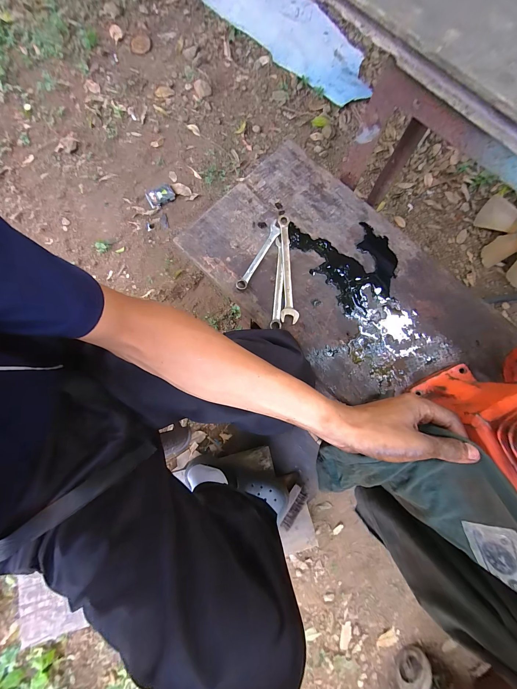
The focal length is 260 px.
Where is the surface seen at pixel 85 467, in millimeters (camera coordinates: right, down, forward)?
(-232, 165, 345)

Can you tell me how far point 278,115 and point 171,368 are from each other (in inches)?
46.19

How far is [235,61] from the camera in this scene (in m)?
1.012

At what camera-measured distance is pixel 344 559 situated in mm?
747

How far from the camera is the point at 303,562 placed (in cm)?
74.4

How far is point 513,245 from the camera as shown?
2.808 feet

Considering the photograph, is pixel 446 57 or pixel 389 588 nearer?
pixel 446 57

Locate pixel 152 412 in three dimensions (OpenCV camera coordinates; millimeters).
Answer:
(-161, 104, 392)

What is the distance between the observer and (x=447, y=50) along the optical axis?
26.3 centimetres

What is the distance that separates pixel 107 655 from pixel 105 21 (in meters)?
2.108

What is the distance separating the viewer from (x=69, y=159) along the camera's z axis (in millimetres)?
917

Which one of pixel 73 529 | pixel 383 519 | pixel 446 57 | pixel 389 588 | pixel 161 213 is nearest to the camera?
pixel 446 57

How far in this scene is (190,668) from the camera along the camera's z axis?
0.215 metres

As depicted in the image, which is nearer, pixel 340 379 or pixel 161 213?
pixel 340 379

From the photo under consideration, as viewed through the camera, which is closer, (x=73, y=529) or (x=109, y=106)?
(x=73, y=529)

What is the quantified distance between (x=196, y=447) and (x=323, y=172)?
0.766 metres

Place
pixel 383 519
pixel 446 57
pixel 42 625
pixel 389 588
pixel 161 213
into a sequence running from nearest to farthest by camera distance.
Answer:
pixel 446 57
pixel 383 519
pixel 42 625
pixel 389 588
pixel 161 213

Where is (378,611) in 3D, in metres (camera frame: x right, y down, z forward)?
(0.336, 0.746, 0.718)

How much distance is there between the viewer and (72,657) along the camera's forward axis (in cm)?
68.4

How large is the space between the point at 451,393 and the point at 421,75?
1.247ft

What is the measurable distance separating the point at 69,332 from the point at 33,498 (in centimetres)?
23.7

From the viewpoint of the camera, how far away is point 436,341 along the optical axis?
1.359ft

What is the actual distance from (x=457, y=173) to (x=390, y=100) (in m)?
0.871
